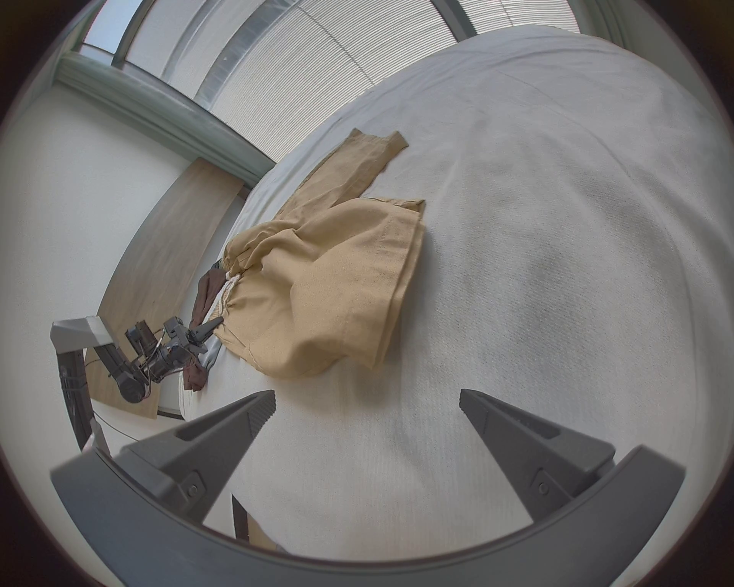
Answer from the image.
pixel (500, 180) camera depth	13.3 cm.
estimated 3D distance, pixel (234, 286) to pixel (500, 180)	47.7 cm.
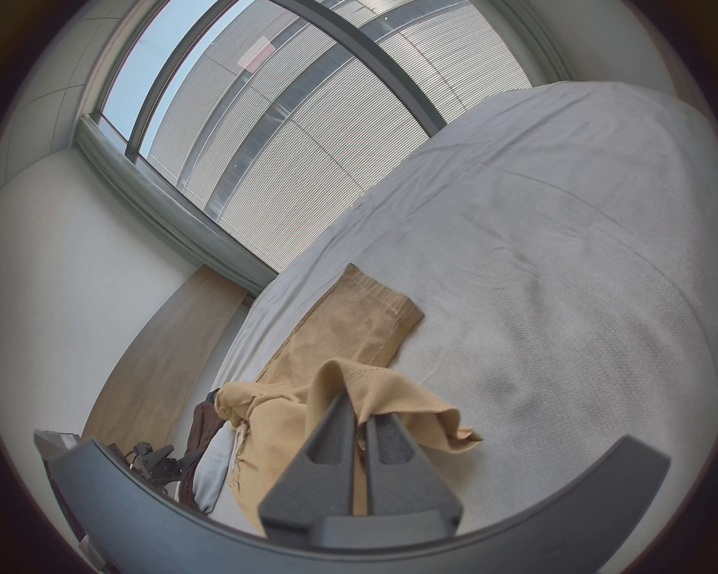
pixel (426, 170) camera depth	47.5 cm.
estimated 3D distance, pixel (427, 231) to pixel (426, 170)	31.2 cm.
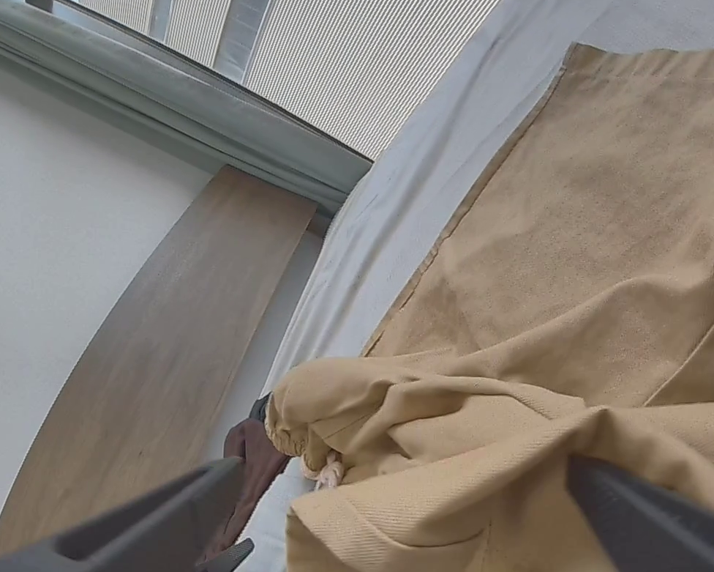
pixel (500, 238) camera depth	22.4 cm.
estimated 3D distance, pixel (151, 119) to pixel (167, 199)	31.3 cm.
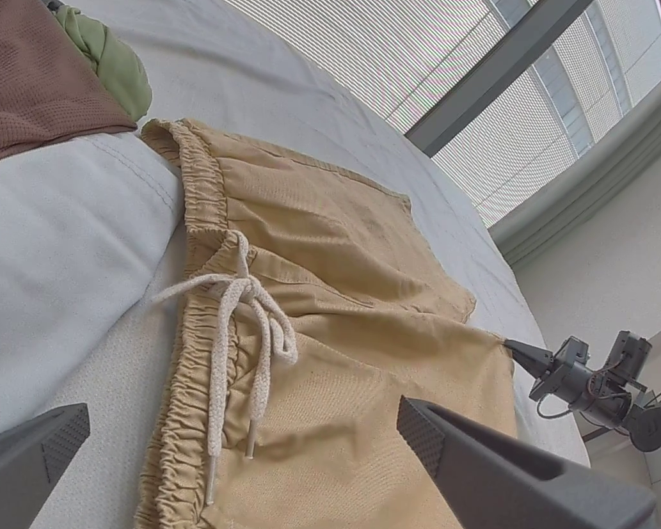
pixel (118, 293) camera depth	13.8 cm.
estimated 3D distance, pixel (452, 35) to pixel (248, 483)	147.6 cm.
